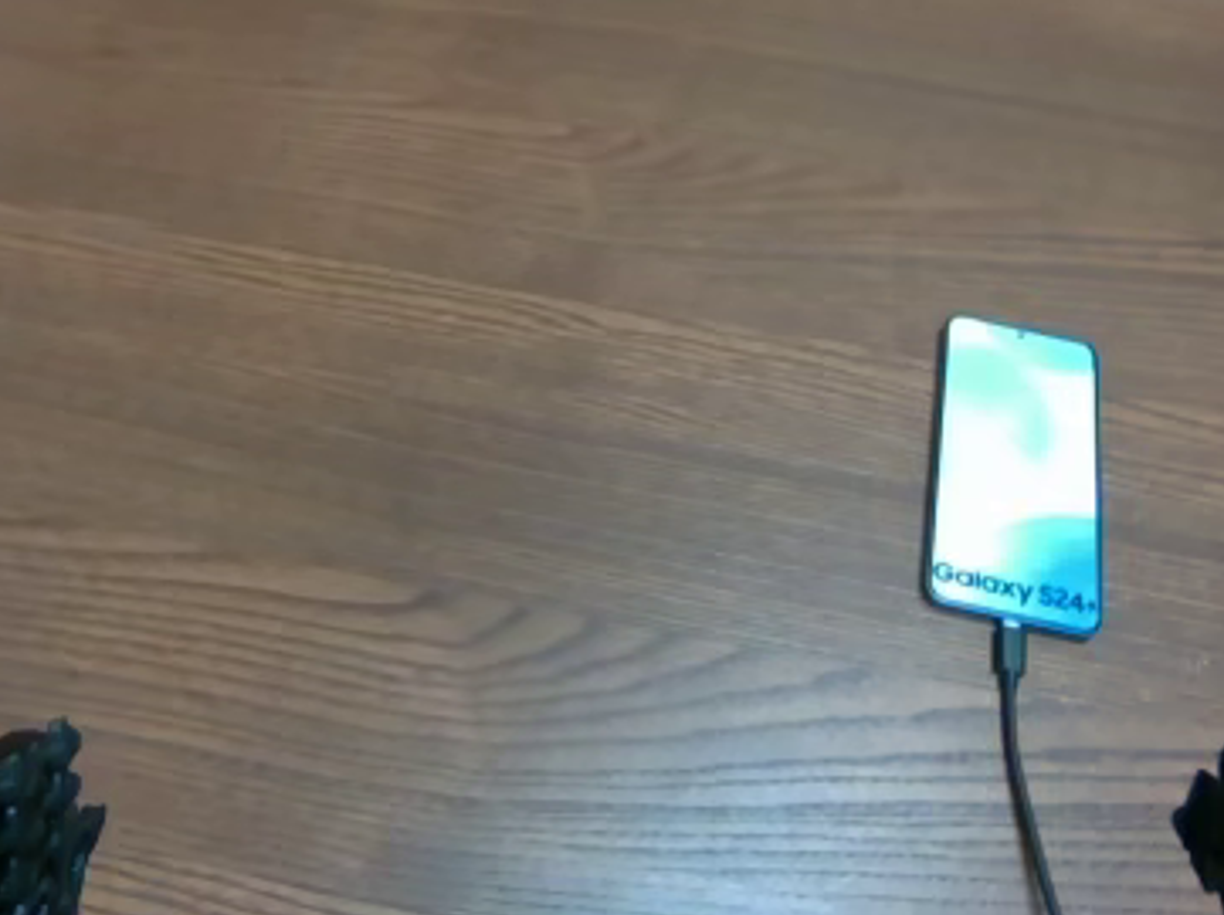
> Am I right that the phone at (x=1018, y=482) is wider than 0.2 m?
no
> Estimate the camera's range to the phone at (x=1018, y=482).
49.6 cm
